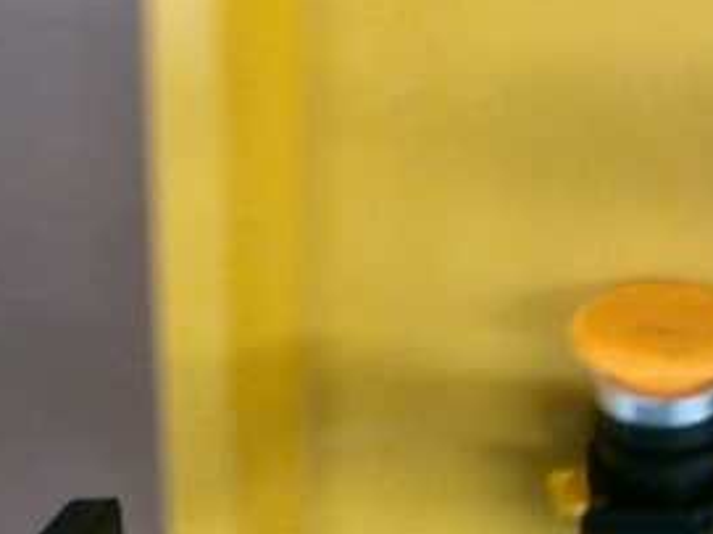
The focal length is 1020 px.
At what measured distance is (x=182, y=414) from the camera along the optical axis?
0.23 m

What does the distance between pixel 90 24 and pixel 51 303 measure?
0.07 metres

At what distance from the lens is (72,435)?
27.5 cm

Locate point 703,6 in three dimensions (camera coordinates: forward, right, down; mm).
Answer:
(203, 73, -55)

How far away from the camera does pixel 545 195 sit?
0.23m

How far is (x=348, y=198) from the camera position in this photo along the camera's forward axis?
235 millimetres

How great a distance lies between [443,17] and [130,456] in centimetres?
13.8

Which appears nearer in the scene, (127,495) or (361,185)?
(361,185)

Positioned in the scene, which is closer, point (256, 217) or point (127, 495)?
point (256, 217)

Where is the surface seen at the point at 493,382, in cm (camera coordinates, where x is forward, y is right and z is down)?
(24.4, 3.3, 2.7)

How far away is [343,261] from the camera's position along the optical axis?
0.24 meters

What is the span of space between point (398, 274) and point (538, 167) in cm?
4.2

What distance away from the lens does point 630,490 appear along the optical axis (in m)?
0.21

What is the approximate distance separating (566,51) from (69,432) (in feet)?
0.52

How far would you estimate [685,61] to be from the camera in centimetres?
20.8

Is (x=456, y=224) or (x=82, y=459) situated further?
(x=82, y=459)

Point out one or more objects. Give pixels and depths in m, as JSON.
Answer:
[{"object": "yellow tray", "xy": [251, 316], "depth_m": 0.230}]

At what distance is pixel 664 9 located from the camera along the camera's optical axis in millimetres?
205
